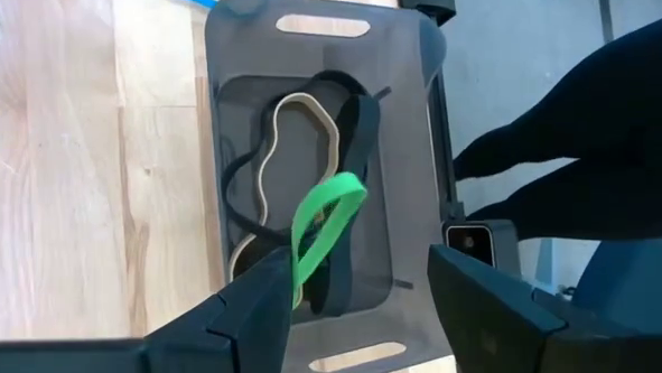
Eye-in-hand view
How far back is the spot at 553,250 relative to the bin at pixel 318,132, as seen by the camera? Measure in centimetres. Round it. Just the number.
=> 106
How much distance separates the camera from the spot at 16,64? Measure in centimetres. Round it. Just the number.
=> 20
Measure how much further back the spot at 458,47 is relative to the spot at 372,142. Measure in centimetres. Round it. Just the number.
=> 113
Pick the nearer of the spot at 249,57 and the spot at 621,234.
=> spot at 249,57
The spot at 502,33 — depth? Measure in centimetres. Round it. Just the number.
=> 145
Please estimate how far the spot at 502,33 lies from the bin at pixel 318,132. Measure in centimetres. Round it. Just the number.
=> 149
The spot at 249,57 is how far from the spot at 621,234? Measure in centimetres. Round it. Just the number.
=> 80
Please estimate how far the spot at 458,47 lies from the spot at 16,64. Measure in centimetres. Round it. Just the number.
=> 141
